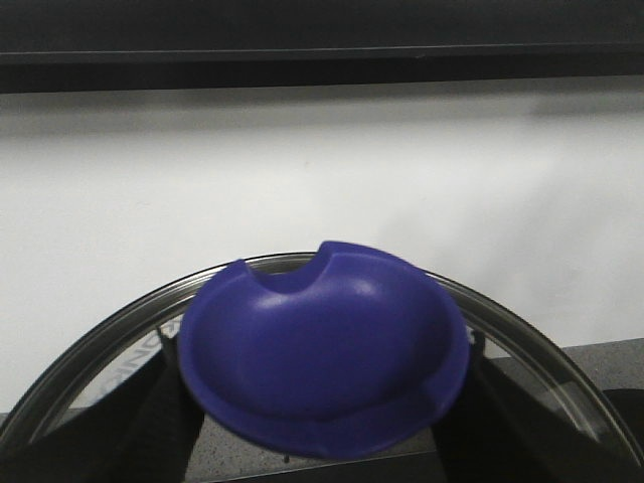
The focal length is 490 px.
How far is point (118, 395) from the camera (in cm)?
8.2
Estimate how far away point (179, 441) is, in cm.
9.9
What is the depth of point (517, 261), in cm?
48.0
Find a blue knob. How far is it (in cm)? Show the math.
Pixel: (332, 357)
Edge pixels: (187, 383), (464, 322)
Size in the image = sqrt((464 - 187)^2 + (383 - 322)^2) = 284 px
True size ≈ 5.6 cm
Depth = focal length * true size / size in the image = 490 * 5.6 / 284 = 9.7 cm
